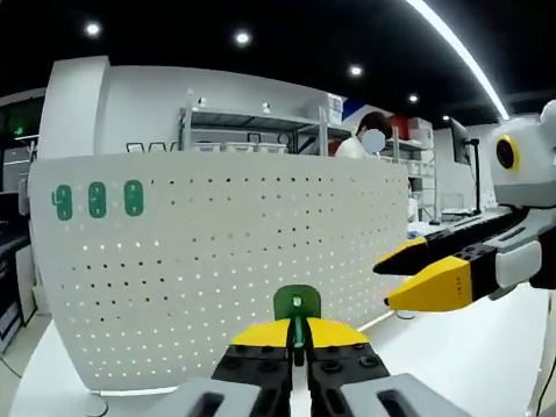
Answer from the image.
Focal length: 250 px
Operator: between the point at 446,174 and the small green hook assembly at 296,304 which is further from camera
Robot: point at 446,174
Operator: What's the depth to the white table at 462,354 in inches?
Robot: 12.1
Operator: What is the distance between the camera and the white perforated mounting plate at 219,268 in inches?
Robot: 13.0
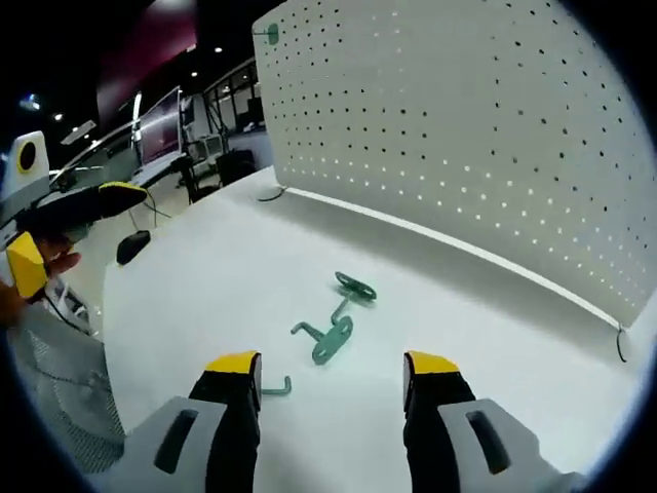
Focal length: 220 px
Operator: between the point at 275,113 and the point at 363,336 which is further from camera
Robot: point at 275,113
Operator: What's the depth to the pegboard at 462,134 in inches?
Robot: 6.5
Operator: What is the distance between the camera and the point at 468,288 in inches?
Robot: 7.5
